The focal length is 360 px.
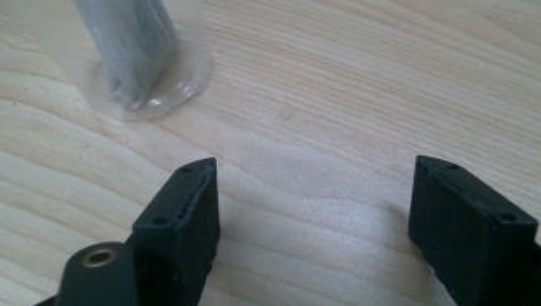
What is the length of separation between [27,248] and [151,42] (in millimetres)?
75

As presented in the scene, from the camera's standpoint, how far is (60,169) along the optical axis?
120 mm

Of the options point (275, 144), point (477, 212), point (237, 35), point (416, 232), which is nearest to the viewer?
point (477, 212)

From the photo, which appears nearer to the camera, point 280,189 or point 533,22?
point 280,189

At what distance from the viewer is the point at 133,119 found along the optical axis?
0.427ft

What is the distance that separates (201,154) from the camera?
0.122 m

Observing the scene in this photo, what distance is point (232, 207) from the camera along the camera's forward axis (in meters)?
0.111

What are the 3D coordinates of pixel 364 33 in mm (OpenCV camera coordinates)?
(40, -51, 151)

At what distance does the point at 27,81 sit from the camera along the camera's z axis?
142 millimetres

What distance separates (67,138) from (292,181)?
7.9 cm

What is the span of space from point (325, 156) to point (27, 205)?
0.312 feet

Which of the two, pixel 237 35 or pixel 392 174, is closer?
pixel 392 174

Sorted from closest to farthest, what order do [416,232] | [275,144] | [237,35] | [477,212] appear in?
[477,212] < [416,232] < [275,144] < [237,35]

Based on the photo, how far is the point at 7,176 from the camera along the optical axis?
0.119 metres

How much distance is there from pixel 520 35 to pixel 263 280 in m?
0.147

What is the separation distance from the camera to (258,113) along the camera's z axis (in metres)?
0.130

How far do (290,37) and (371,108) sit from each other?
4.8 cm

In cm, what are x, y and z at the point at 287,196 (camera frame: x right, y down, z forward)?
(0.5, 1.3, 11.2)

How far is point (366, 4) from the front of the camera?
16.2cm

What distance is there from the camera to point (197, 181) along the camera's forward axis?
0.261ft

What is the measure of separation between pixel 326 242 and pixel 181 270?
52 millimetres

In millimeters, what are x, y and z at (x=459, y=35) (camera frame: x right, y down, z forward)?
(80, -50, 150)

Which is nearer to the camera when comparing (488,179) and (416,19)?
(488,179)
